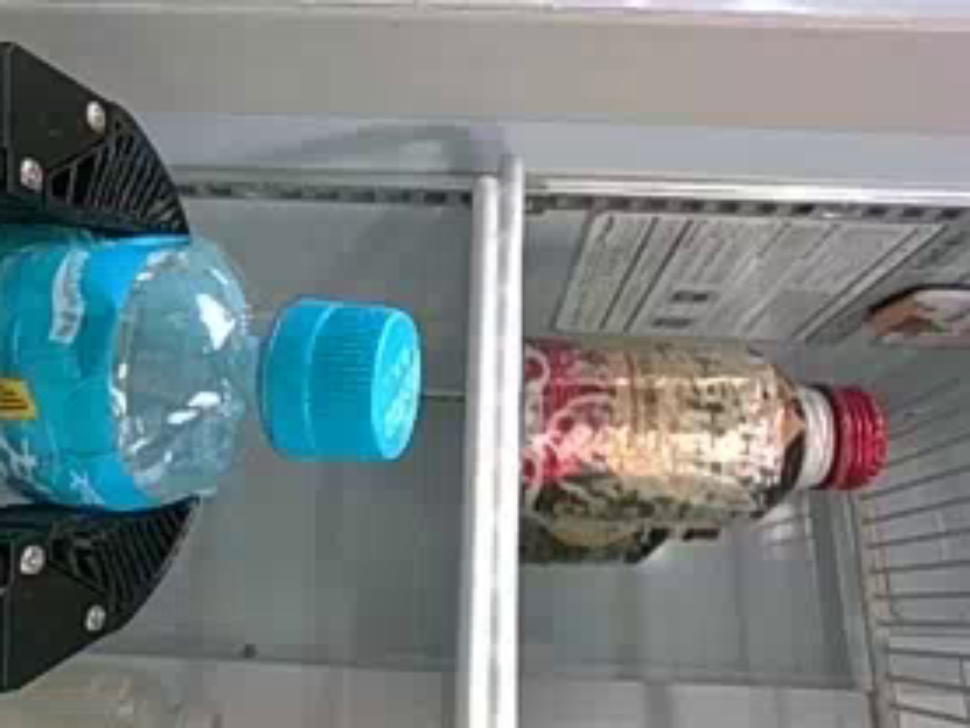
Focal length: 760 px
Operator: Told to pick the object farther right in the photo, which should the robot choose: the blue-capped bottle at (x=47, y=362) or the cap at (x=341, y=365)?
Robot: the cap
Operator: Which direction, right or left in the image, do you nudge the blue-capped bottle at (x=47, y=362) to move it farther from the cap at (x=341, y=365)?
Robot: left
